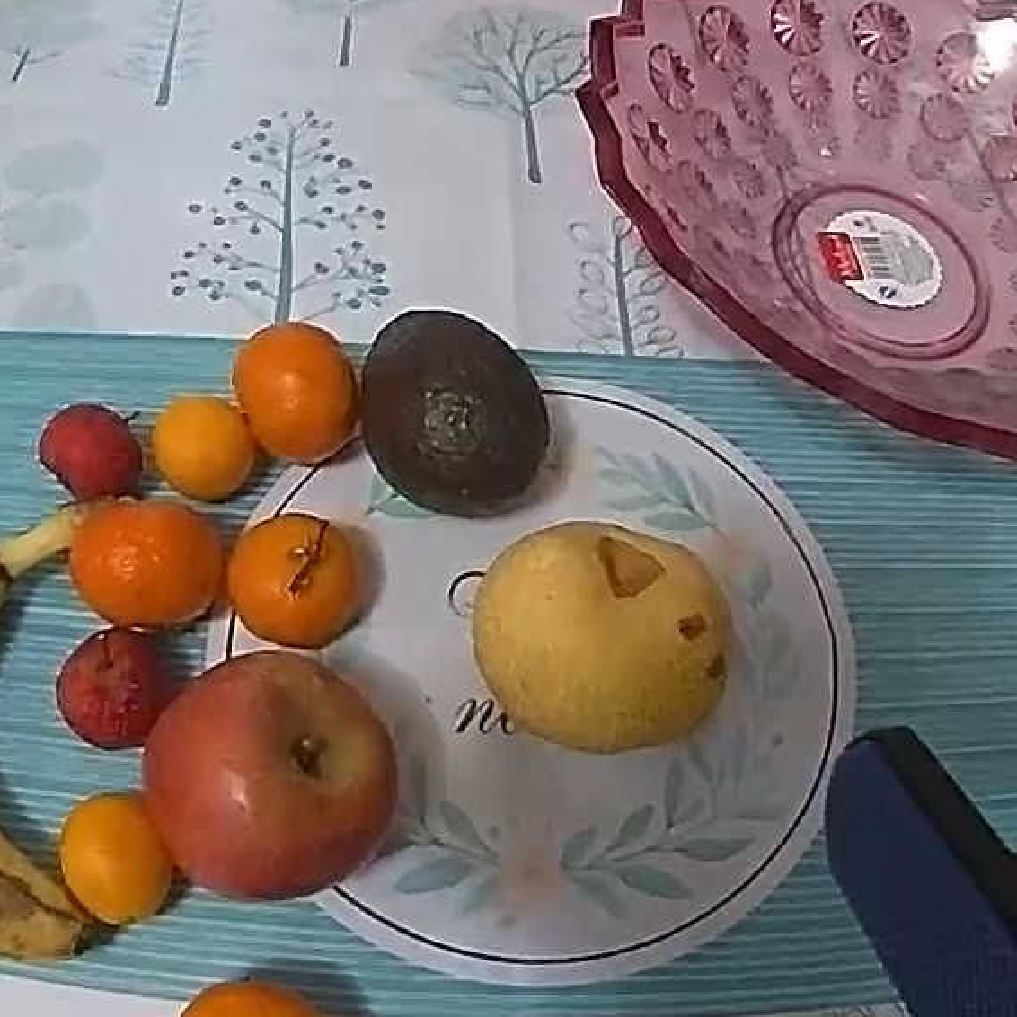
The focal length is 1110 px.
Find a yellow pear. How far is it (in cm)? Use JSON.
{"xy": [601, 660], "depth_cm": 27.3}
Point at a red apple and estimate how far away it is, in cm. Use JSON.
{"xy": [275, 773], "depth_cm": 25.9}
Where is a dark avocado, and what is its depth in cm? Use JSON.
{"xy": [455, 414], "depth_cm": 32.5}
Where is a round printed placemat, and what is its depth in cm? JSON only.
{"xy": [734, 879], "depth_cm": 28.9}
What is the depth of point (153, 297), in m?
0.41
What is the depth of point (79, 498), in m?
0.35
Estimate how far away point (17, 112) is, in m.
0.48
